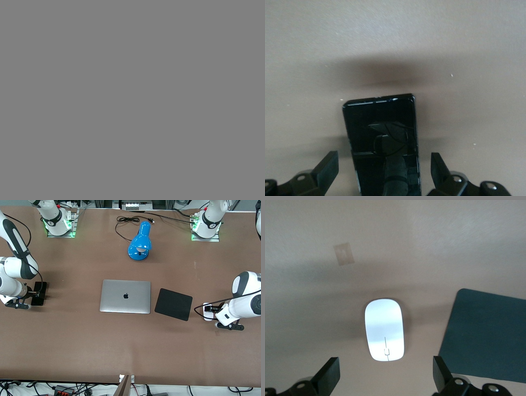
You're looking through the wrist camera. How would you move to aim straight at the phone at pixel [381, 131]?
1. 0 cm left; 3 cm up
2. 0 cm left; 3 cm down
1. 0 cm left; 3 cm up
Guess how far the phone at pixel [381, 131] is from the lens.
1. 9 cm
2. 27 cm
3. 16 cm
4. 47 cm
3. 16 cm
